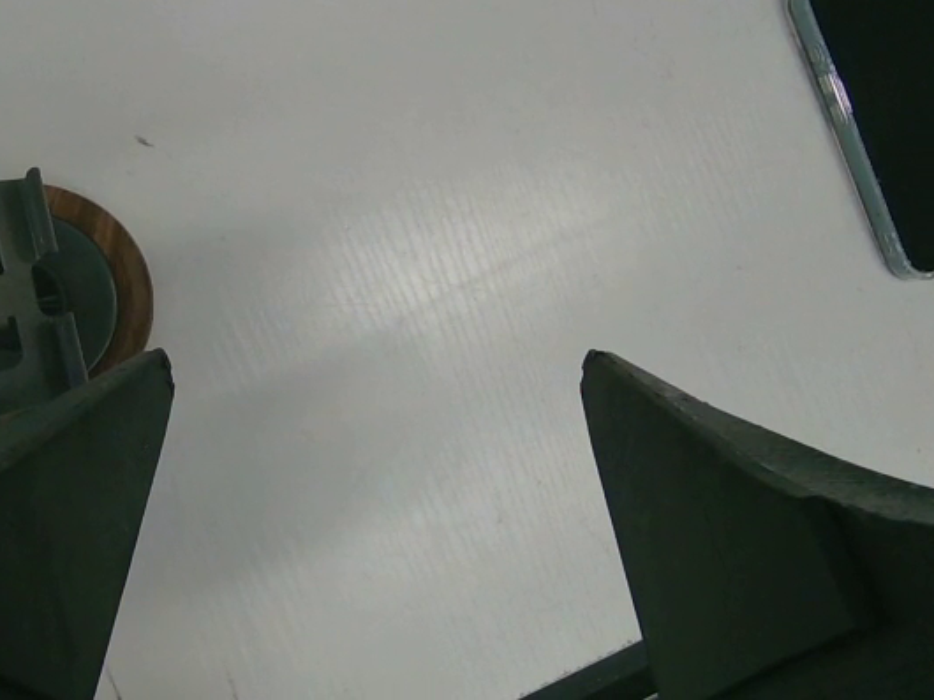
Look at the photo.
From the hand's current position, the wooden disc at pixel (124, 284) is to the left.
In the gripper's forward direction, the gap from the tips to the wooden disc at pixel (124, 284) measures 88 millimeters.
